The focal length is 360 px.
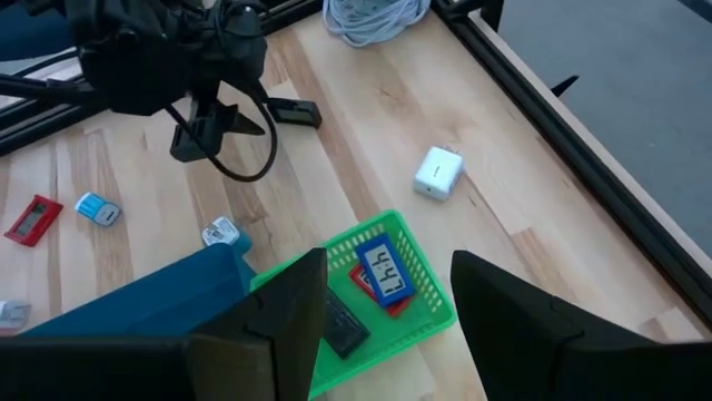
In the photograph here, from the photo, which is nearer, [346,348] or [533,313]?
[533,313]

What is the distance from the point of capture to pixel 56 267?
17.25 inches

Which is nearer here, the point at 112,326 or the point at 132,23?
the point at 132,23

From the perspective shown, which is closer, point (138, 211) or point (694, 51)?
point (138, 211)

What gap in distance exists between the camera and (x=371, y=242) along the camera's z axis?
35.0 centimetres

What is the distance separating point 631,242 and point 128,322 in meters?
0.517

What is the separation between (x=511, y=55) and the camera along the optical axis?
17.65 inches

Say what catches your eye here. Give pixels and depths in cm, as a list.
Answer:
- white block (439, 172): 37.7 cm
- small green tray (428, 292): 32.7 cm

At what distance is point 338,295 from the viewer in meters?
0.365

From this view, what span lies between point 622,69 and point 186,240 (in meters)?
1.757

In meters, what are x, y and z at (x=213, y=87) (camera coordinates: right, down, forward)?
(-0.139, -0.112, 0.348)

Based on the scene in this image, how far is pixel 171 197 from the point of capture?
455 mm

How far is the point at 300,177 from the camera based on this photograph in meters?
0.436

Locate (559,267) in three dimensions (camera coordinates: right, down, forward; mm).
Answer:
(194, 62, 346)

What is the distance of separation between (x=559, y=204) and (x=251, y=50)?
335 mm

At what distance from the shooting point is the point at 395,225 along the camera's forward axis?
34.0 cm

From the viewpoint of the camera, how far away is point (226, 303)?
1.254 feet

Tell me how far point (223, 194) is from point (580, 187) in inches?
15.85
